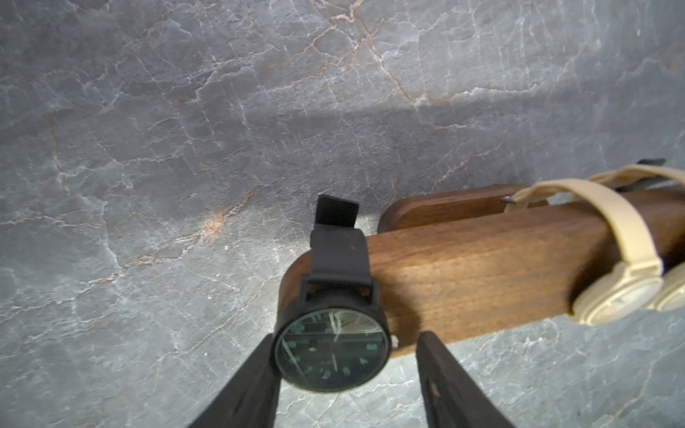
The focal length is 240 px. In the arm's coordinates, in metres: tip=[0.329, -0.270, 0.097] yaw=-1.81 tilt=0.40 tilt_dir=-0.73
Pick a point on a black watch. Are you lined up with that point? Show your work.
Black watch: at (332, 348)
Spot straight below the gripper: (345, 346)
Gap right in the picture ≈ -0.007 m
Gap up in the picture ≈ 0.011 m
Picture right, in the arm's axes = (cos(yaw), sin(yaw)) = (cos(-1.81), sin(-1.81)) = (-0.237, -0.972)
Picture up, in the arm's axes = (-sin(yaw), cos(yaw)) = (0.972, -0.237)
Move = gap right * picture right + gap up * picture up = -0.007 * (-0.237, -0.972) + 0.011 * (0.972, -0.237) = (0.012, 0.004) m
Target = tip + move = (0.329, -0.270) + (0.012, 0.004) = (0.341, -0.266) m
Length of the move = sqrt(0.012^2 + 0.004^2) = 0.013 m
Lined up (within 0.02 m)? 0.013 < 0.02, so yes
